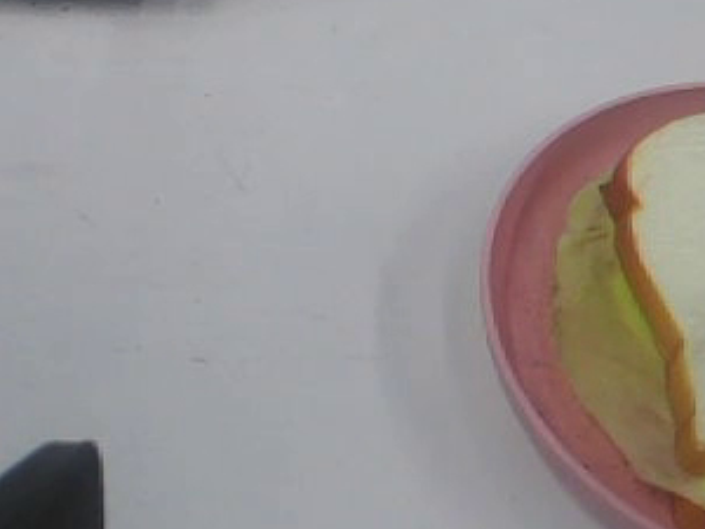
Find the real distance, not the image one, between the point at [544, 59] and the point at [212, 431]. I need it in inches.
=> 8.8 inches
Next: the point at [574, 168] or the point at [544, 59], which is closer to the camera?
=> the point at [574, 168]
the depth at the point at [605, 175]? I need it in inches.
=> 17.2 inches
The point at [212, 431]: less than 10 inches from camera?
=> no
What is the depth value of the point at [393, 302]? I need it in inches.
=> 17.1 inches
Camera distance of the point at [520, 523]? I need it in inches.
=> 15.0 inches
What's the as-the-crow-flies distance from the point at [459, 88] to the point at [393, 302]? I need it in inches.
=> 4.6 inches
Checking: how far is the point at [459, 88] from my camera right now? I need it in inches.
=> 19.8 inches
